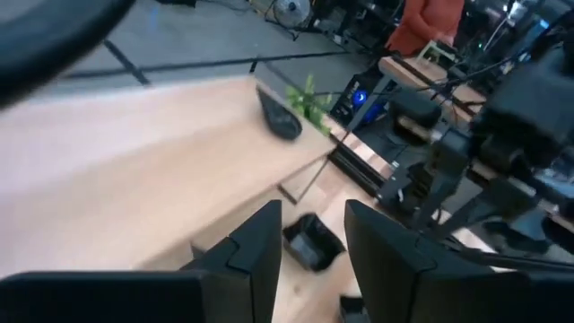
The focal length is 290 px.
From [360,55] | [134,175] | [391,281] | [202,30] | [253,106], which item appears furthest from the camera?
[360,55]

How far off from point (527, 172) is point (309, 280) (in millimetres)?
312

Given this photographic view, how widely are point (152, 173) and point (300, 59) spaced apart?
3378mm

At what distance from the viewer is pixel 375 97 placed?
1.915 metres

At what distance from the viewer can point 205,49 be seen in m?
2.654

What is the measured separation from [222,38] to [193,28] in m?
0.297

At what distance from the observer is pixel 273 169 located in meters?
0.351

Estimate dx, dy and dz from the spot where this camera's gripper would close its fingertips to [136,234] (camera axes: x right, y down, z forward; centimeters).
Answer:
(-12.8, 3.5, 11.4)

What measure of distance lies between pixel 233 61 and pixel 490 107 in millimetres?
2751

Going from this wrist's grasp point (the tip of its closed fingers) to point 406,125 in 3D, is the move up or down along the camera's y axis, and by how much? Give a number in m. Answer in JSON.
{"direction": "up", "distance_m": 0.055}

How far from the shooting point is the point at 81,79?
1.717m

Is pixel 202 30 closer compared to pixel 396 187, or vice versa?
pixel 396 187

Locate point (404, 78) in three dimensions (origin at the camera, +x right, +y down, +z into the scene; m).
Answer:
(0.687, -0.514, 1.728)

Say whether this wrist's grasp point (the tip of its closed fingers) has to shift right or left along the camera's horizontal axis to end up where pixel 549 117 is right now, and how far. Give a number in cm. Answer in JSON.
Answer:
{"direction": "right", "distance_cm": 16.6}

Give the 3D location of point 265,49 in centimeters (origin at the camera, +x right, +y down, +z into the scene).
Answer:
(-26.7, -128.3, 324.1)

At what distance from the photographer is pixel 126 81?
1880mm

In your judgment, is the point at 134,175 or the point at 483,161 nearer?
the point at 483,161

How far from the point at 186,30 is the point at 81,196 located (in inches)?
115.98

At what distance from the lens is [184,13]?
3.015 metres

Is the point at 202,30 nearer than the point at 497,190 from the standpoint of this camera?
No

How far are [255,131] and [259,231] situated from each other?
0.318m

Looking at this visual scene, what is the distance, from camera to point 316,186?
604mm

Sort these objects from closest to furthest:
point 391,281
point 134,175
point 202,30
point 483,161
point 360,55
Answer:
point 391,281 → point 483,161 → point 134,175 → point 202,30 → point 360,55

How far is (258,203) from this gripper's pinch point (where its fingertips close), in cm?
40.3

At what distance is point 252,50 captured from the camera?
3.077 meters

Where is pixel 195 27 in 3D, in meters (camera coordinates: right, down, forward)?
(-0.939, -1.374, 2.893)

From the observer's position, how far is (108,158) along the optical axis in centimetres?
26.0
